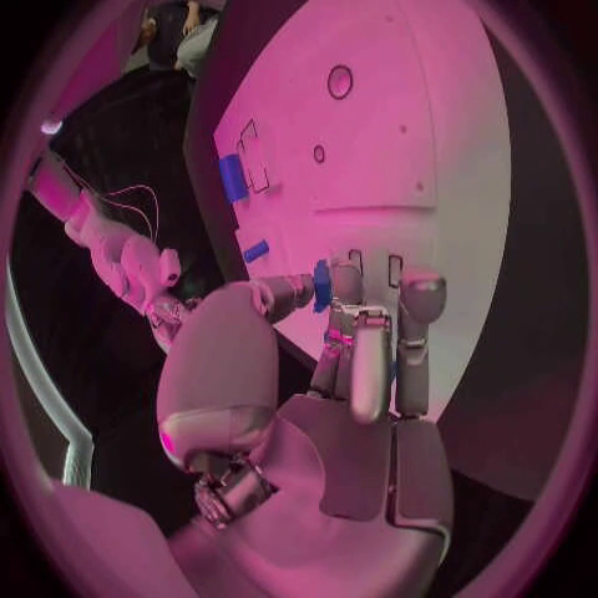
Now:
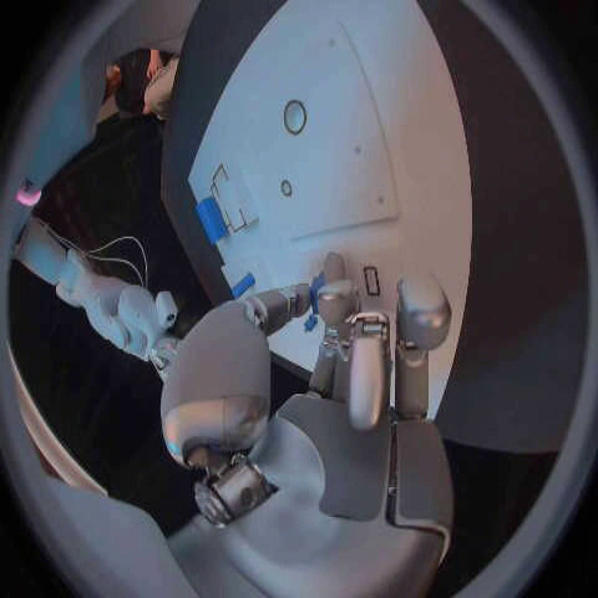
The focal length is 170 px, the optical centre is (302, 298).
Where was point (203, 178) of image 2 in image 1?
[230, 133]
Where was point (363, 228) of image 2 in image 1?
[395, 213]
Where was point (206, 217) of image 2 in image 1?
[227, 173]
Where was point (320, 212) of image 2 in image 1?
[353, 186]
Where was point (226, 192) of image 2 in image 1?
[252, 150]
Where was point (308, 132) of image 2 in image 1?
[352, 100]
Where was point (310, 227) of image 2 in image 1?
[339, 200]
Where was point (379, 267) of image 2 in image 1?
[405, 257]
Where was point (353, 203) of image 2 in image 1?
[389, 184]
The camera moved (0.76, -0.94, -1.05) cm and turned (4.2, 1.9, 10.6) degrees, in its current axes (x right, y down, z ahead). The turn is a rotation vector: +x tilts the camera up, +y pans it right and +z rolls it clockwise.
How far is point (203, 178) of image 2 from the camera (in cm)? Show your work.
In image 1: (230, 133)
Lens distortion: too large to triangulate
Depth ≈ 23.9 cm
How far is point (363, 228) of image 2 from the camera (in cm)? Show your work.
In image 1: (395, 213)
Lens distortion: too large to triangulate
Depth ≈ 12.4 cm
